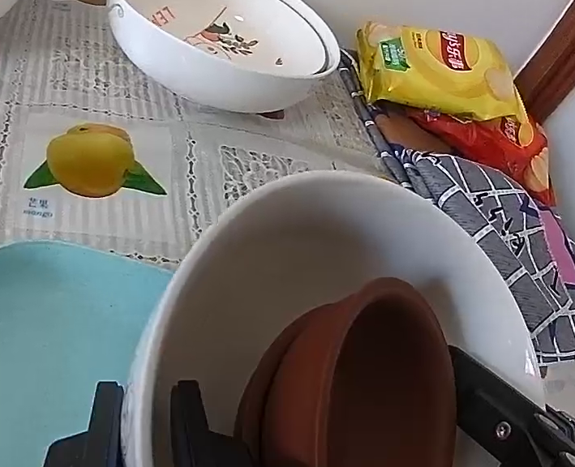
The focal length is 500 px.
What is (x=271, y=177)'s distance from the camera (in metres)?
0.362

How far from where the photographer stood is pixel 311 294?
13.8 centimetres

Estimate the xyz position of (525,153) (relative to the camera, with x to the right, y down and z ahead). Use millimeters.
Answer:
(278, -92, 522)

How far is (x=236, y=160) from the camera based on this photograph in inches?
13.83

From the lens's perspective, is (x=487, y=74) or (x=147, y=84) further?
(x=487, y=74)

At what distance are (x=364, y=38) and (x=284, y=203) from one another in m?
0.451

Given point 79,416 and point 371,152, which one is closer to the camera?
point 79,416

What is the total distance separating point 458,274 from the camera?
0.479 ft

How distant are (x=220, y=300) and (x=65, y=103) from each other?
26.5 centimetres

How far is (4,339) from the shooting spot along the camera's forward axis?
19.6 cm

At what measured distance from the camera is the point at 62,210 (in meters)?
0.265

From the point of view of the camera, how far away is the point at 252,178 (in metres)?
0.353

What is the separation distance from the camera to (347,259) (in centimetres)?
14.3

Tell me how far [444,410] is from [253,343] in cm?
6.0

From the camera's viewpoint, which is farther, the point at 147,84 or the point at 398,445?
the point at 147,84

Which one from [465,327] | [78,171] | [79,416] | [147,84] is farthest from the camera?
[147,84]

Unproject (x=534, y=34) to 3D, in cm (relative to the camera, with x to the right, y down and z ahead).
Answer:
(38.8, -29.2, 64.3)

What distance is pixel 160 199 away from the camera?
30.6 centimetres

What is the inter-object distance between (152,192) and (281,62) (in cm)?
20.0

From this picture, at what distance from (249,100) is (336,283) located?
0.237 meters

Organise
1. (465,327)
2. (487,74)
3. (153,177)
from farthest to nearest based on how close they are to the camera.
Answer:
(487,74), (153,177), (465,327)

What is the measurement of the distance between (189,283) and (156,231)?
20.7cm

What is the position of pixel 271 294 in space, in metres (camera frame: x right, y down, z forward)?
(-0.004, 0.016, 0.127)
